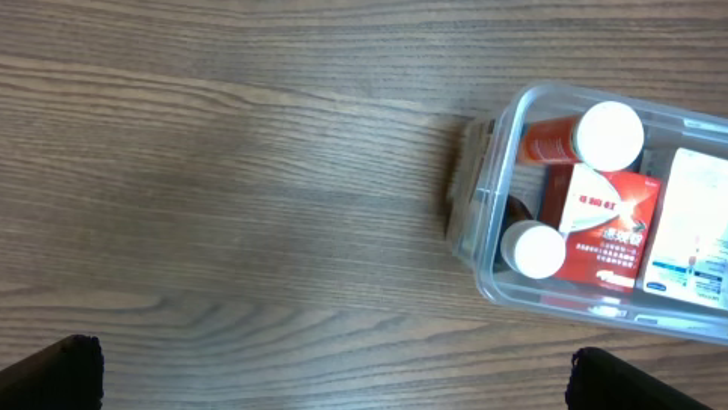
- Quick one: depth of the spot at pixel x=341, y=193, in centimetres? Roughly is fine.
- Maybe 37 cm.
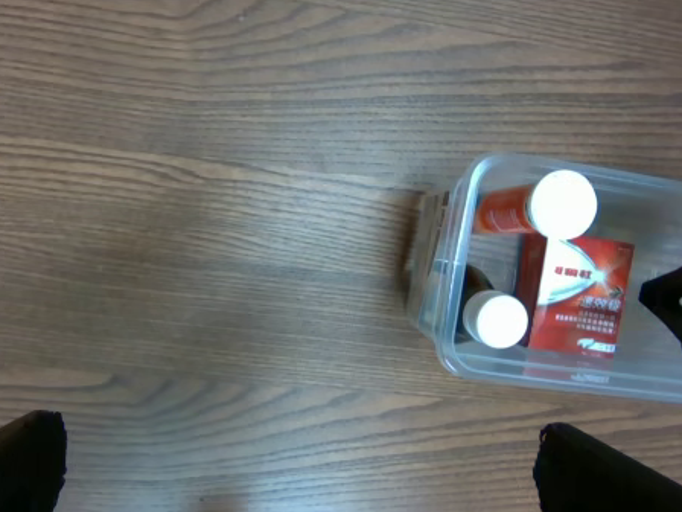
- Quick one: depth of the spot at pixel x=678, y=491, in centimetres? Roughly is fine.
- Maybe 7 cm.
